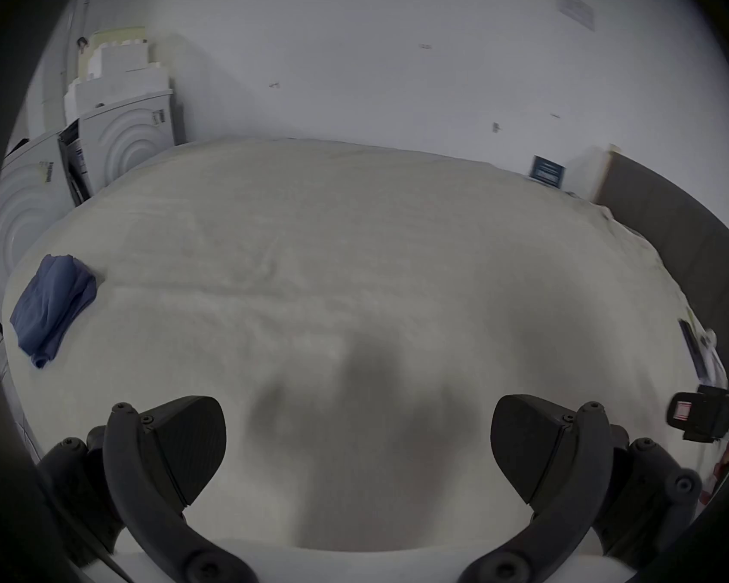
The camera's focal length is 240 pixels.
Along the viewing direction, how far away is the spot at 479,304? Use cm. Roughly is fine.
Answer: around 24 centimeters
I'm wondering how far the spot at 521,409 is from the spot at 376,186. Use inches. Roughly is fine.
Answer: around 18 inches
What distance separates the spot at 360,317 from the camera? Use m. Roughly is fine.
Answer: around 0.22 meters
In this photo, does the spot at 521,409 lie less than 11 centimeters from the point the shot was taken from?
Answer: yes
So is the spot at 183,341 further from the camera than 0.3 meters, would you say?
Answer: no
